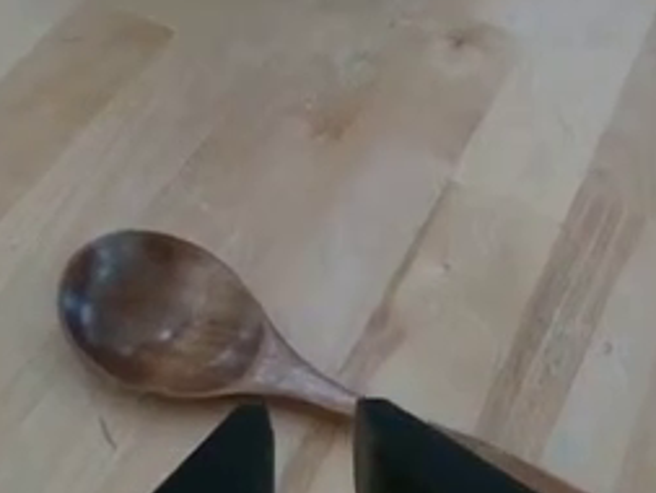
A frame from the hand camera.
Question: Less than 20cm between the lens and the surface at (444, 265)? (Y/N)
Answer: N

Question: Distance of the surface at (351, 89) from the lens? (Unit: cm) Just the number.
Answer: 37.1

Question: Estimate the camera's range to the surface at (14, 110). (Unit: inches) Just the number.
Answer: 13.5

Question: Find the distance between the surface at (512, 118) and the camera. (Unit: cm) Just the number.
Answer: 37.1

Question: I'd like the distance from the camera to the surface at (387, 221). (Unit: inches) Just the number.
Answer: 13.0

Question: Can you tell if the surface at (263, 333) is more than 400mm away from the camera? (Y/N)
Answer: N

